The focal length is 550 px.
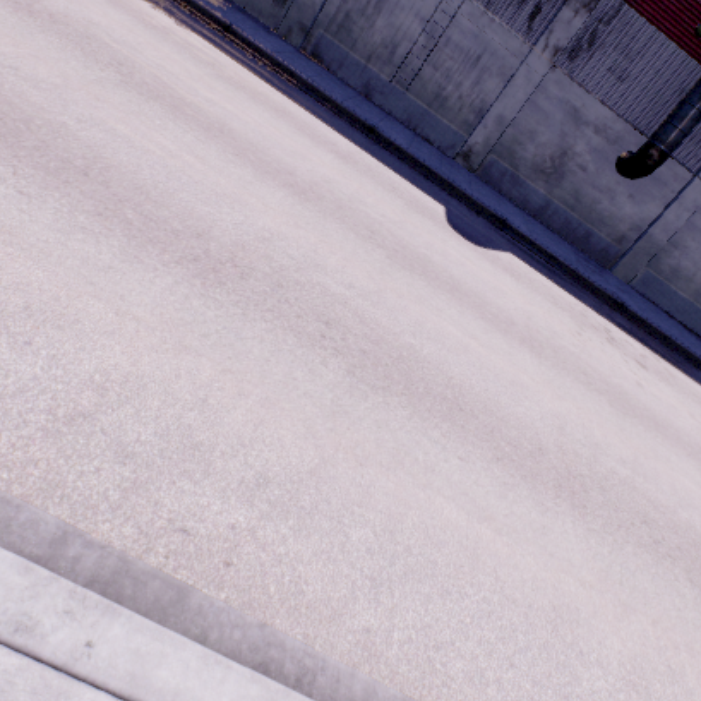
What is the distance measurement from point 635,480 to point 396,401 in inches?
173

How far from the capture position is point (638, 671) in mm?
5064

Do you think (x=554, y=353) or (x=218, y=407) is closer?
(x=218, y=407)

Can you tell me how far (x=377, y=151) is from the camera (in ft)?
49.4

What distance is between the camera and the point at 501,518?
5.63 meters

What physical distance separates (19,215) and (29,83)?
9.91 ft

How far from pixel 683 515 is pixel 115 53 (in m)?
11.8

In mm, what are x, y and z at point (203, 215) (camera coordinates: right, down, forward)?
(-1782, -1712, 6905)

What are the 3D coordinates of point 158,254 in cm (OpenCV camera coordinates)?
(-191, -102, 581)

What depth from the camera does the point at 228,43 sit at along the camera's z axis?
1479cm

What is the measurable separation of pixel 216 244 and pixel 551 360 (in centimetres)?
644

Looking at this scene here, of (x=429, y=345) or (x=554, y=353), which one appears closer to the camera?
(x=429, y=345)

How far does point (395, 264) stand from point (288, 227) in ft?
6.81

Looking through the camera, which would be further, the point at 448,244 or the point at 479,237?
the point at 479,237

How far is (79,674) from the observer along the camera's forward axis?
2760 mm

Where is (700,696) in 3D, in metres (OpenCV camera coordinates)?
(3.31, 3.22, 5.25)

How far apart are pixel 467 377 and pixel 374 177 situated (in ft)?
22.9

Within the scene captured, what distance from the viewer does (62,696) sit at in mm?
2692

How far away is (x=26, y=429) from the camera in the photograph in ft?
12.3

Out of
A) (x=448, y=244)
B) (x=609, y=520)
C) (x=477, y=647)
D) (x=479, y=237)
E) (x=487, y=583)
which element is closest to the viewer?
(x=477, y=647)

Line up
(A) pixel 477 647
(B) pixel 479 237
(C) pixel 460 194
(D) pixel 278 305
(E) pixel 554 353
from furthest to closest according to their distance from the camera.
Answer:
(C) pixel 460 194
(B) pixel 479 237
(E) pixel 554 353
(D) pixel 278 305
(A) pixel 477 647

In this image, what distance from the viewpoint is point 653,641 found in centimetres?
548

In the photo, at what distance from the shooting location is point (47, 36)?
8.34 m
